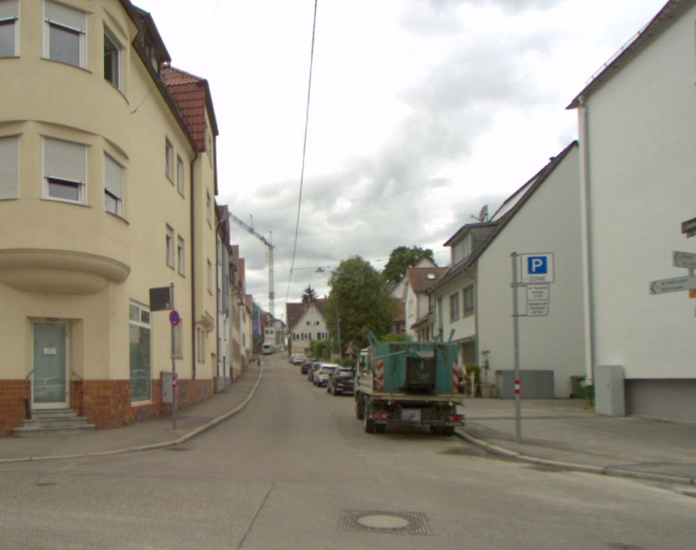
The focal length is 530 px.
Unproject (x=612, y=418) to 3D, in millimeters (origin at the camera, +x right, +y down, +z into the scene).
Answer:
(6950, 4115, 16784)

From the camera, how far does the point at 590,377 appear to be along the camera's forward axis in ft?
58.9

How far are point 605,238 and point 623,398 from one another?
4586 millimetres

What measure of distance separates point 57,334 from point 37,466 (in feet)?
13.7

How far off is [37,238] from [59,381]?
3.44 meters

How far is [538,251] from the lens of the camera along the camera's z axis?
90.2ft

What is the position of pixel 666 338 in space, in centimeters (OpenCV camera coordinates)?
(733, 174, 1551)

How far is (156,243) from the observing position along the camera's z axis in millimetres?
15828

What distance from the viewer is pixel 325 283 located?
181ft

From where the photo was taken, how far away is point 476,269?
1068 inches

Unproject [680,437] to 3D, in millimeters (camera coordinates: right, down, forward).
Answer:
(7072, 3779, 13931)

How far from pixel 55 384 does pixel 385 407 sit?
766cm

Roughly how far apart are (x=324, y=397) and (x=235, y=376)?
19.2 metres

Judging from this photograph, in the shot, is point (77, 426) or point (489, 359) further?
point (489, 359)

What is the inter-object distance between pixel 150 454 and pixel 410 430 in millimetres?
5766

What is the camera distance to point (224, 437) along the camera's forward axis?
13.5 metres

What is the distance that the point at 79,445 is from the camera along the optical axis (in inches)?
383

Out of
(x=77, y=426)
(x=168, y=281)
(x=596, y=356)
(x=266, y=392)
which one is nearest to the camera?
(x=77, y=426)

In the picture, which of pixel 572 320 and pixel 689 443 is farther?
pixel 572 320

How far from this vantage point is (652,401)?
16177mm

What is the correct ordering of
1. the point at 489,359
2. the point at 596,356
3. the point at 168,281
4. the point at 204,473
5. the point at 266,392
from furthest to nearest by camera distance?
1. the point at 266,392
2. the point at 489,359
3. the point at 596,356
4. the point at 168,281
5. the point at 204,473

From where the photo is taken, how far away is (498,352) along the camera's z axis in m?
26.5
